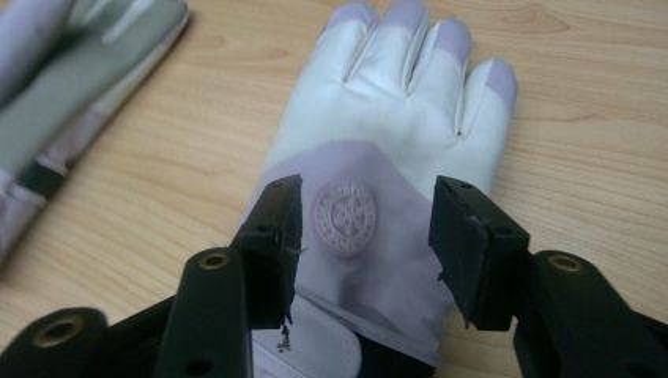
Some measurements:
<question>Which side of the image would the glove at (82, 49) move toward on its way to the round badge, the left or the right?</question>
<answer>right</answer>
<question>The glove is the goal: which vertical direction on screen gets the round badge there?</question>
<answer>up</answer>
<question>Does the round badge span more than 5 centimeters in width?</question>
<answer>no</answer>
<question>Seen from the camera, does the round badge have to move closer or farther to get over to the glove?</question>
<answer>farther</answer>
